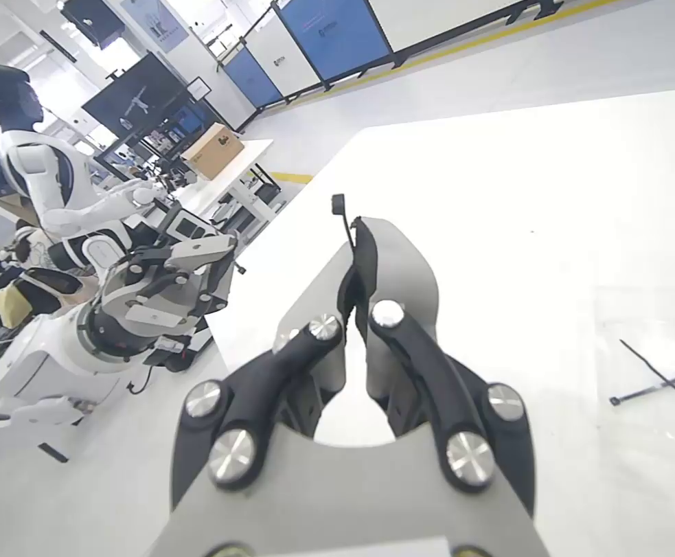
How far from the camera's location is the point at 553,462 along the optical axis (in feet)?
0.694

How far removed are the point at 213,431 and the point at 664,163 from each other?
410 mm

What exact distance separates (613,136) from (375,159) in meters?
0.387

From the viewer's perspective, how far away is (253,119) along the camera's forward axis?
4258mm

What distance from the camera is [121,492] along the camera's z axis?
5.431ft

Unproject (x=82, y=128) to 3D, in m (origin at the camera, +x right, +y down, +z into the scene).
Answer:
(-2.735, -1.659, 3.543)

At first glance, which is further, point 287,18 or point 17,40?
point 17,40

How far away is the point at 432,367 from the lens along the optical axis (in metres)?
0.072

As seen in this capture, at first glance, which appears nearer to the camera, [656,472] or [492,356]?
[656,472]

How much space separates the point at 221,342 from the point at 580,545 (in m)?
0.534

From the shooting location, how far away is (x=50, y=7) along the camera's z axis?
3.334m

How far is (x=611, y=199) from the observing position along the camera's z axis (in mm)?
264

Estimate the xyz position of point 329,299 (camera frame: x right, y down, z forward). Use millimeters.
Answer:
(-2, 6, 96)

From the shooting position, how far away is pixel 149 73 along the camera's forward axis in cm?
295.2

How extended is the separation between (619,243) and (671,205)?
0.055m

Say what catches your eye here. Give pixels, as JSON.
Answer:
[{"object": "thin black plastic zip tie", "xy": [338, 202]}]

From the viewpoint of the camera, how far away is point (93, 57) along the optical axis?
3418mm
